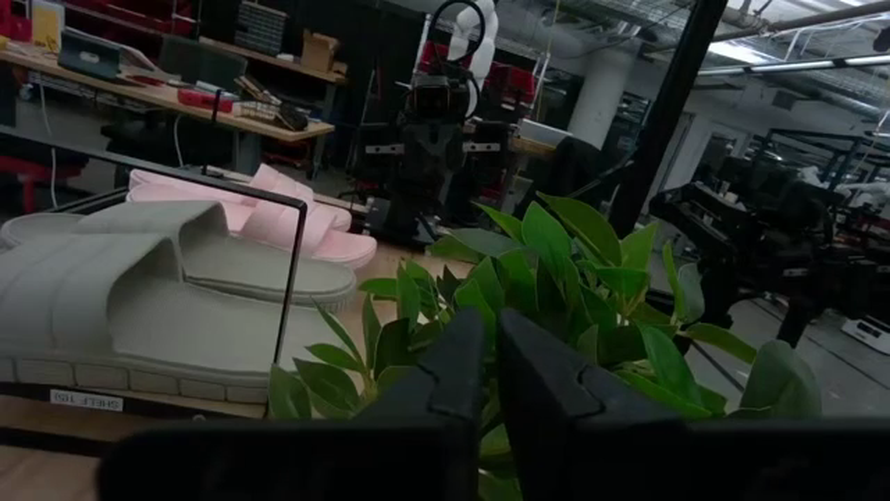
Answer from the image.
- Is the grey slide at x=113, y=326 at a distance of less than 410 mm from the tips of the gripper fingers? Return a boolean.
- True
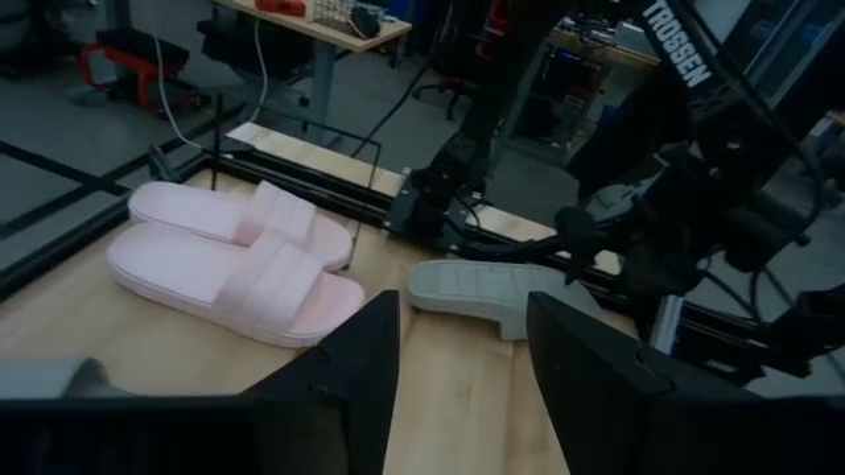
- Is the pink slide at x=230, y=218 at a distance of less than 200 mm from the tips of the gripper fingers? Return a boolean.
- False
